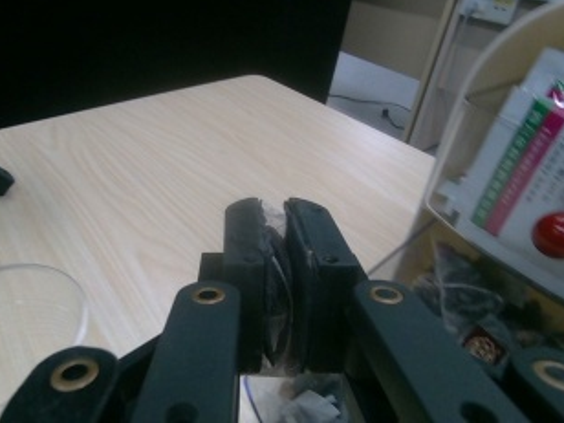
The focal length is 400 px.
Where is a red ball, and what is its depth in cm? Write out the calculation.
Position in the image: (563, 235)
Opposite edges: (562, 213), (562, 257)
Size in the image = 257 - 213 = 44 px
True size ≈ 1.6 cm
Depth = focal length · true size / size in the image = 400 · 1.6 / 44 = 14.5 cm
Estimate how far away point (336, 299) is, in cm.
7.8
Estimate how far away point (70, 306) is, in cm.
27.4
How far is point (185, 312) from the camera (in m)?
0.065
